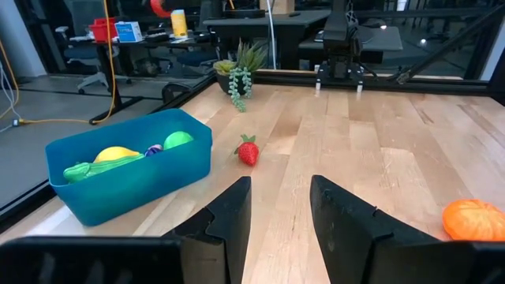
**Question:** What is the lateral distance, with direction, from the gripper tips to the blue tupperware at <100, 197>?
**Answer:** Left by 18.0 centimetres.

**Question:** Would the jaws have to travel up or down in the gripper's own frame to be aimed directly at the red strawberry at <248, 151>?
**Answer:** Down.

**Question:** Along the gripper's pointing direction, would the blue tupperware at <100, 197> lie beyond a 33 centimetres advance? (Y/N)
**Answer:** N.

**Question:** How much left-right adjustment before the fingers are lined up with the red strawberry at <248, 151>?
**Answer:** Left by 2.1 centimetres.

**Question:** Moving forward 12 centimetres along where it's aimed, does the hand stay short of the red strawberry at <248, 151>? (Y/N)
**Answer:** Y.

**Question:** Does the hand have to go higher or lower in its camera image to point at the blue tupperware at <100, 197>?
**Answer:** Down.

